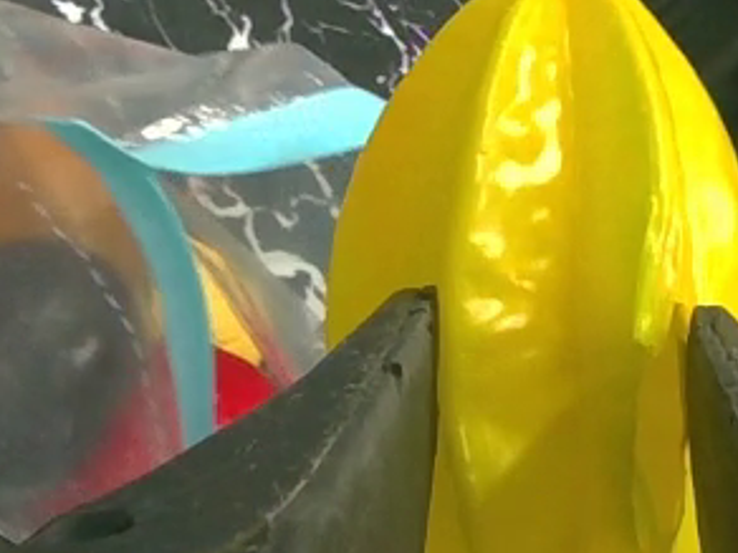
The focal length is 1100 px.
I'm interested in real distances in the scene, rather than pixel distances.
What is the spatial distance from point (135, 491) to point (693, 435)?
0.215 ft

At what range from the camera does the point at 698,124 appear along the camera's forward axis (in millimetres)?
141

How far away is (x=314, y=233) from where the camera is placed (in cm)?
52.7

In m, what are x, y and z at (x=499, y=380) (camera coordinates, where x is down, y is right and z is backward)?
(0.013, 0.016, -0.136)

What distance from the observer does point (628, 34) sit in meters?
0.14

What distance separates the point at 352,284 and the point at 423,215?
16 millimetres

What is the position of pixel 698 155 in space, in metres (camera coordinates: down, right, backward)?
(-0.016, 0.044, -0.139)

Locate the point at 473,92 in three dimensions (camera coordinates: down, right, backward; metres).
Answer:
(-0.024, 0.014, -0.141)

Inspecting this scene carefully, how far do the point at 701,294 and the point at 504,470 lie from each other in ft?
0.11

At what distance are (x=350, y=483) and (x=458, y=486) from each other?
2.07 inches

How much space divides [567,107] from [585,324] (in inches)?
1.14

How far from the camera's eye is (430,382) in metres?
0.13

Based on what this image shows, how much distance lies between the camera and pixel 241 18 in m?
0.52

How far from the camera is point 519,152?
0.14m

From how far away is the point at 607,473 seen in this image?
137mm

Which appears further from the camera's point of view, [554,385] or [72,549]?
[554,385]

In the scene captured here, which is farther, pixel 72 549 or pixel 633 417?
pixel 633 417

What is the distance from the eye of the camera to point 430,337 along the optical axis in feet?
0.43

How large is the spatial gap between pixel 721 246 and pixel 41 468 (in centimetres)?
21.1

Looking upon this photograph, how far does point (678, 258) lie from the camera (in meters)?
0.13
